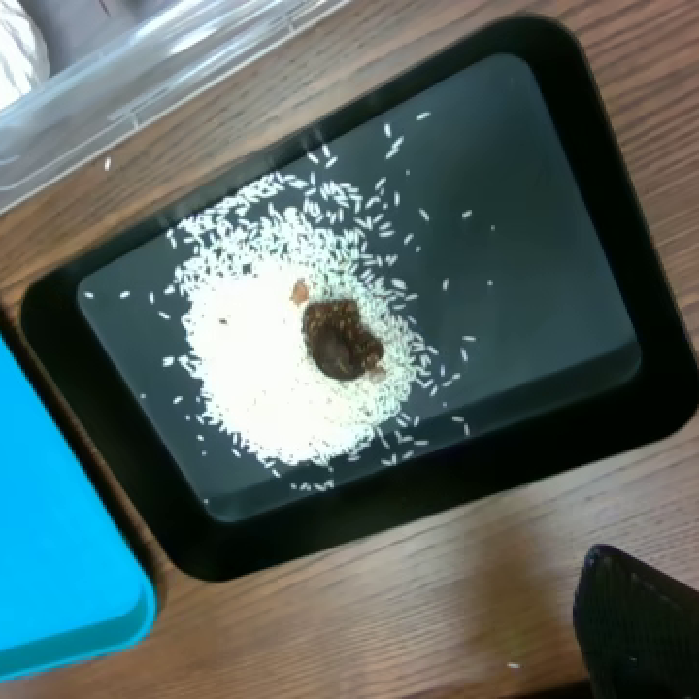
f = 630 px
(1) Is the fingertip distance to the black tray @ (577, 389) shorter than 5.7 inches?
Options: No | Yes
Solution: No
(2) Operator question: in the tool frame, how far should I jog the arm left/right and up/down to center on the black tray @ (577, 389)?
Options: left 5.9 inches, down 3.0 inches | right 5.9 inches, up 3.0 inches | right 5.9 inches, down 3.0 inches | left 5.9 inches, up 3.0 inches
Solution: right 5.9 inches, down 3.0 inches
